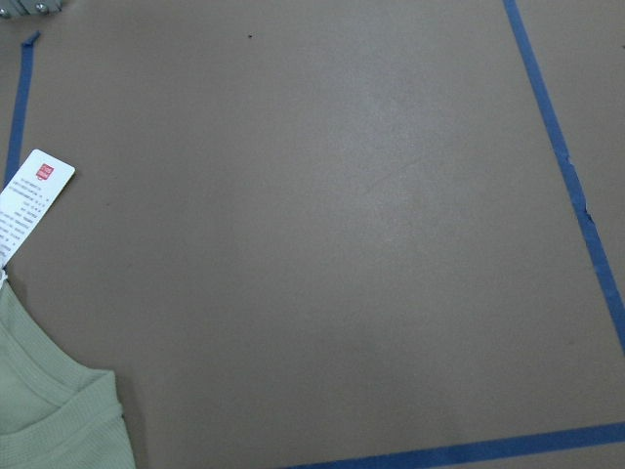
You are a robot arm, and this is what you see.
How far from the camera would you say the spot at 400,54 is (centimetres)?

35.9 centimetres

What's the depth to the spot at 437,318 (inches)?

11.2 inches

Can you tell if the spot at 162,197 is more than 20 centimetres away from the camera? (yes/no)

yes

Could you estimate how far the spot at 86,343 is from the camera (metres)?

0.288 metres

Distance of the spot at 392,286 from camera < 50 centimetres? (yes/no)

yes

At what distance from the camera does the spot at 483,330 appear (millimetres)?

281 millimetres

